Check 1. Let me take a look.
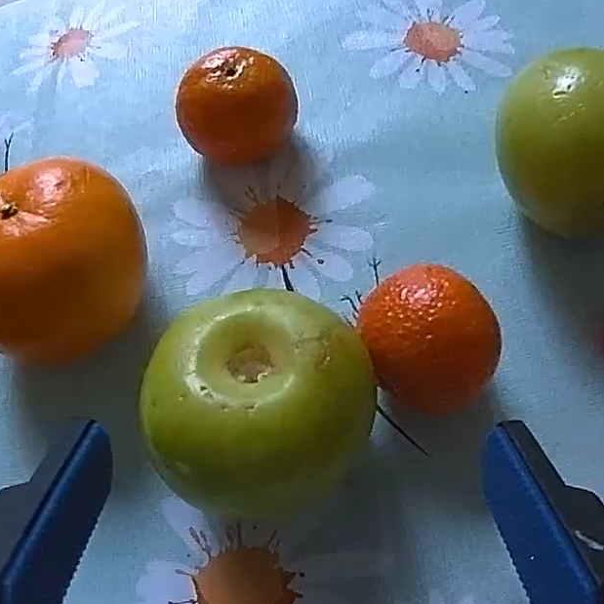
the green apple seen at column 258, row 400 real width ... 0.048 m
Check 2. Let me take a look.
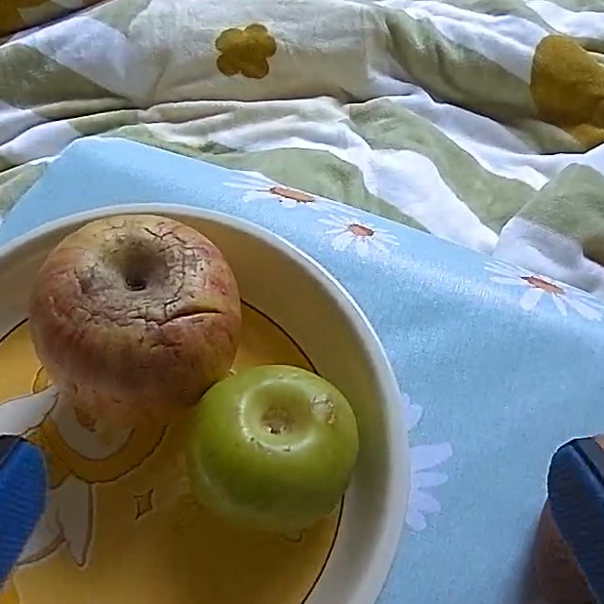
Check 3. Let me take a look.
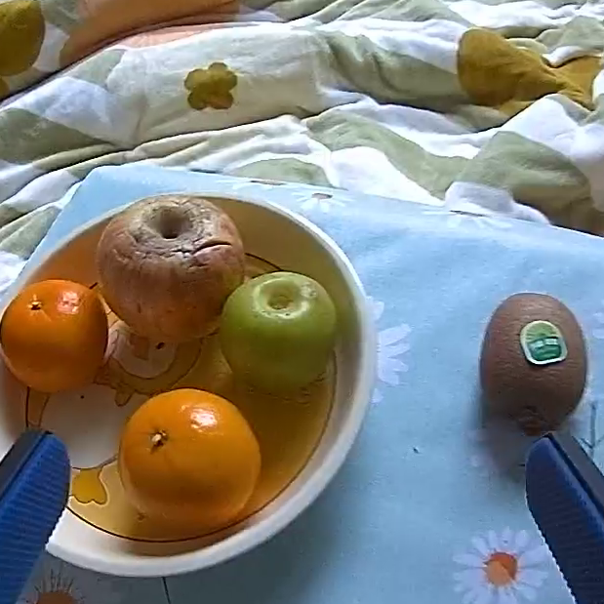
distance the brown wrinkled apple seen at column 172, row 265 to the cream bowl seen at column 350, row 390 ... 0.091 m
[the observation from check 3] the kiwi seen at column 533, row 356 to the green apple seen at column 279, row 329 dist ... 0.106 m
